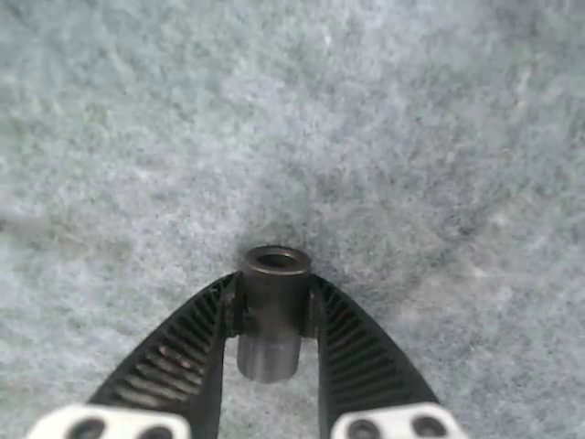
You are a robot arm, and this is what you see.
**Camera distance of the spot at (150, 77)? (Unit: centimetres) Tell me briefly.**
10.3 cm, roughly.

**From the viewpoint of this shot, is the spot at (513, 369) under 6.1 cm away? Write 1 for yes and 0 for no.**
0

**Say how far the spot at (513, 369) is from the spot at (449, 356). (Unit: centimetres) Tell me briefly.**
~2.2 cm

**Does the camera see the spot at (343, 131) from a shorter distance than the spot at (12, 385)? Write 1 for yes and 0 for no.**
1

